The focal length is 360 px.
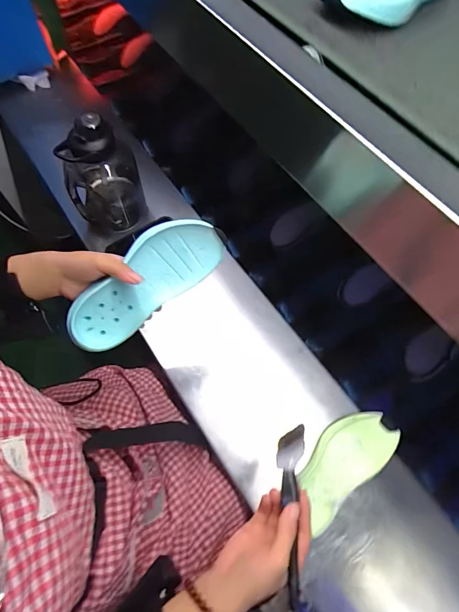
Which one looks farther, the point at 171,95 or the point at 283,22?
the point at 171,95

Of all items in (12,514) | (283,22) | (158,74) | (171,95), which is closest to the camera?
(12,514)

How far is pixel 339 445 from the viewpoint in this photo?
569 mm

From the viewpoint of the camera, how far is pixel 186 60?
558mm

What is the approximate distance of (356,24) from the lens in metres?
0.363

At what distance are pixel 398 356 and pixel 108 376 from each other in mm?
564

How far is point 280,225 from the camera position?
0.823 meters

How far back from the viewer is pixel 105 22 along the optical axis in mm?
1256

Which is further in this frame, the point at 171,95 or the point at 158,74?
the point at 158,74

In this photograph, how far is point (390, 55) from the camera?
366 millimetres

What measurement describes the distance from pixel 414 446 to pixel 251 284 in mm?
422

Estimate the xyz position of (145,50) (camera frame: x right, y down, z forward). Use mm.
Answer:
(-253, -768, 1083)

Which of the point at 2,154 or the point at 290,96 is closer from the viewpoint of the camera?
the point at 290,96

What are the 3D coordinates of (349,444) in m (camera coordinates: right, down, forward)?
(0.190, 0.219, 0.568)

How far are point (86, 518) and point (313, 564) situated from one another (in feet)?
1.163

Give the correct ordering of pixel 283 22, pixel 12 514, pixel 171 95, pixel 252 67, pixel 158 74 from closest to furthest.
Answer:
pixel 12 514 < pixel 283 22 < pixel 252 67 < pixel 171 95 < pixel 158 74

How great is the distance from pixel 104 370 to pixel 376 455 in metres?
0.507

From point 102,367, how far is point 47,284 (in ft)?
1.064

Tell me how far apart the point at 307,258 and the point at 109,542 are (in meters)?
0.626

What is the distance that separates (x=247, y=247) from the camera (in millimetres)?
861

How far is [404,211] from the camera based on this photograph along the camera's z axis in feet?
1.896

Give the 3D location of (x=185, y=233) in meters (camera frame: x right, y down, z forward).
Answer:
(-0.054, -0.088, 0.436)

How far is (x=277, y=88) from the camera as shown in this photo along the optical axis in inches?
20.79
